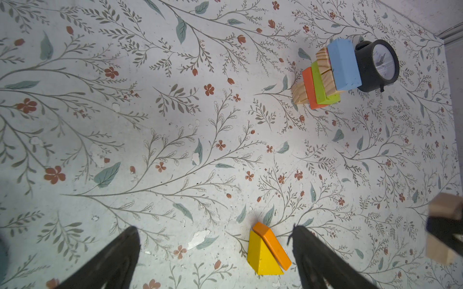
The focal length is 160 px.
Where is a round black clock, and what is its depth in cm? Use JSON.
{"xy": [375, 55], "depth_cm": 33.2}
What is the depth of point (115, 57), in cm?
21.1
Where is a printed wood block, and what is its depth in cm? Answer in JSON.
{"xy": [322, 55], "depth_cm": 22.7}
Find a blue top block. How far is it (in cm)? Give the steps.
Pixel: (341, 53)
Endpoints: (338, 38), (349, 89)
Size in pixels = sqrt((349 - 338)^2 + (89 - 38)^2) = 52 px
True size ≈ 6.4 cm
Distance = focal length * true size / size in pixels = 160 * 6.4 / 52 = 19.7 cm
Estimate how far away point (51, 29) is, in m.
0.19
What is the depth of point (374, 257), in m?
0.31
